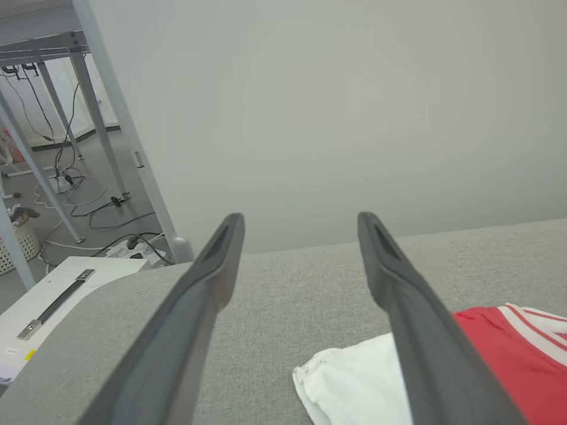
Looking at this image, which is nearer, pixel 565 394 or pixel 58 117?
pixel 565 394

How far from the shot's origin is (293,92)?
1.583ft

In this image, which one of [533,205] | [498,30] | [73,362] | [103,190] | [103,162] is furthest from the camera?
[103,162]

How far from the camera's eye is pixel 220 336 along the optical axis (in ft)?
0.953

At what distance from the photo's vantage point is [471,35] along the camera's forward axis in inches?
16.56

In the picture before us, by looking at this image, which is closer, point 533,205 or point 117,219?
point 533,205

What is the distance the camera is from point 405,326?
0.069 meters

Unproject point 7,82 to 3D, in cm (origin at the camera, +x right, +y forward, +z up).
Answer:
(-186.9, 185.2, 88.0)

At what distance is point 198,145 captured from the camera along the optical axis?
54.6 centimetres

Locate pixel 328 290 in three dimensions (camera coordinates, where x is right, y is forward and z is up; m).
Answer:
(0.050, 0.324, -0.087)

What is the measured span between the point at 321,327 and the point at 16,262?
1034mm

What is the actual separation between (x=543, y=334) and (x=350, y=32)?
17.53 inches

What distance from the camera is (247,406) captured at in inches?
9.05

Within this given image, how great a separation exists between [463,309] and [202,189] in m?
0.492

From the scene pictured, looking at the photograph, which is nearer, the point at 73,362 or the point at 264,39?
the point at 73,362

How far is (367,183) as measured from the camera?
0.570 meters

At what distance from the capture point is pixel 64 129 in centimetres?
232.1

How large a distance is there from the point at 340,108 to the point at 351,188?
160 millimetres

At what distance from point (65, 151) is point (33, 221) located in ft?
3.969

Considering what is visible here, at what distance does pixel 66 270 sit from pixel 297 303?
71.6cm

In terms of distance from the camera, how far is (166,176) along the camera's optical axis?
58.9cm

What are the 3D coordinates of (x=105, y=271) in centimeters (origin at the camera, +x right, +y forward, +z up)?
(-44.6, 72.3, -14.7)

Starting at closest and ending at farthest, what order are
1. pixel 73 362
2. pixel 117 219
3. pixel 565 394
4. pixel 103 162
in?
pixel 565 394 < pixel 73 362 < pixel 117 219 < pixel 103 162
